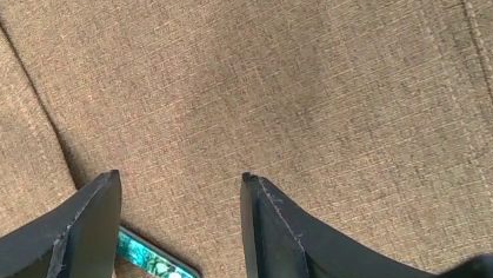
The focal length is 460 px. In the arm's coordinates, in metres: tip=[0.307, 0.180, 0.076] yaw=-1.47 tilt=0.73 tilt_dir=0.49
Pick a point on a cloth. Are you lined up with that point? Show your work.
Cloth: at (186, 20)
Going straight down, the gripper lands at: (228, 145)
Gap right in the picture ≈ -0.019 m
Gap up in the picture ≈ 0.054 m
Picture right, in the arm's axes = (cos(yaw), sin(yaw)) = (cos(-1.47), sin(-1.47)) = (0.101, -0.995)
Picture up, in the arm's axes = (-sin(yaw), cos(yaw)) = (0.995, 0.101)
Move = gap right · picture right + gap up · picture up = -0.019 · (0.101, -0.995) + 0.054 · (0.995, 0.101) = (0.052, 0.024) m
Goal = tip + move = (0.307, 0.180) + (0.052, 0.024) = (0.359, 0.204) m
Length of the move = √(0.052² + 0.024²) = 0.057 m
Lined up (within 0.02 m)? 0.057 ≥ 0.02, so no
